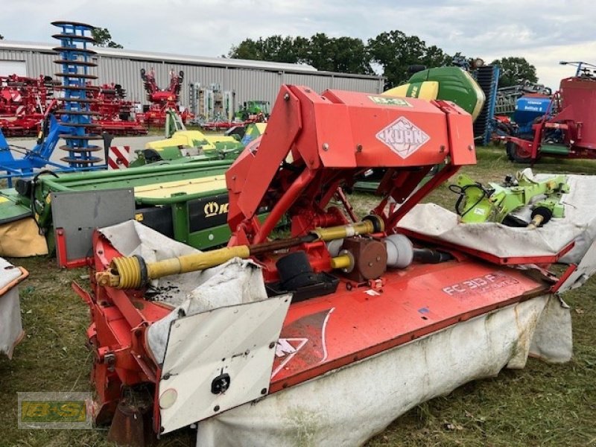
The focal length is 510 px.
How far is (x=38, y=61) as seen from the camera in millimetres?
23375

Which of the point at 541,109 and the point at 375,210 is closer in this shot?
the point at 375,210

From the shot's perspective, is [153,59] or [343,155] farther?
[153,59]

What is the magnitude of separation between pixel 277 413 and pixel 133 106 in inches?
690

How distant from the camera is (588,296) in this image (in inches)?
169

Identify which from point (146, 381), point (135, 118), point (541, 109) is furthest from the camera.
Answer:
point (135, 118)

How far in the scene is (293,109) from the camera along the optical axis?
2.27 metres

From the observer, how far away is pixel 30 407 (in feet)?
8.34

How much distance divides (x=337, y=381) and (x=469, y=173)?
9916 mm

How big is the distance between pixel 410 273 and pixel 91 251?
1940mm

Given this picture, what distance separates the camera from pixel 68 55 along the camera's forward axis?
5949 mm

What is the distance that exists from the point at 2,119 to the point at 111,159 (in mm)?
9806

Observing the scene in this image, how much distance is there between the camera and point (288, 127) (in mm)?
2332

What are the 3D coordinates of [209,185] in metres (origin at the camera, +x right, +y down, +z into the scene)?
(-0.82, -0.35, 4.69)

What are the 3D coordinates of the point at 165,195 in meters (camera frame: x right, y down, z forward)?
(-1.13, -0.24, 4.30)

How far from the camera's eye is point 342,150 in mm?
2215

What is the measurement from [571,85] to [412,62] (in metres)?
45.7

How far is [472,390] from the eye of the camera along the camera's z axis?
288cm

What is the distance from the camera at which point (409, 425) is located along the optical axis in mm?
2553

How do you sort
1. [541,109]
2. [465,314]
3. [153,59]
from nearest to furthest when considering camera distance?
[465,314]
[541,109]
[153,59]

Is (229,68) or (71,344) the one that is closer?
(71,344)

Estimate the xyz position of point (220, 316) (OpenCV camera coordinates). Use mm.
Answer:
(-266, 316, 1726)

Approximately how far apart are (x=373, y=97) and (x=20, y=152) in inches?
251
